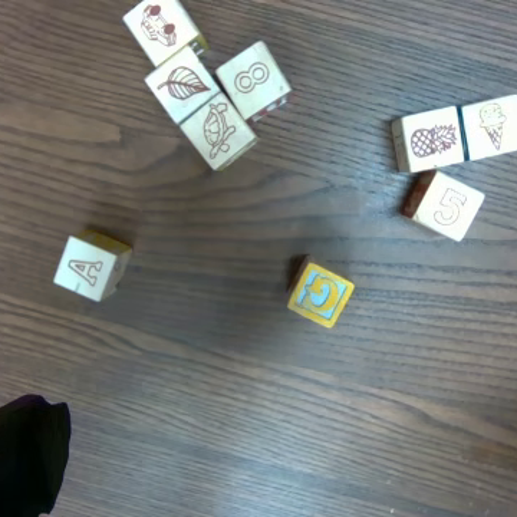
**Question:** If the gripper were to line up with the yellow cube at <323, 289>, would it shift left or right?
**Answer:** right

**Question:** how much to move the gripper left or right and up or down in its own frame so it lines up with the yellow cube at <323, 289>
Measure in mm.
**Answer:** right 24 millimeters and down 59 millimeters

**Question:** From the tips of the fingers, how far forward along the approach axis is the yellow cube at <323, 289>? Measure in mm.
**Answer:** approximately 160 millimeters

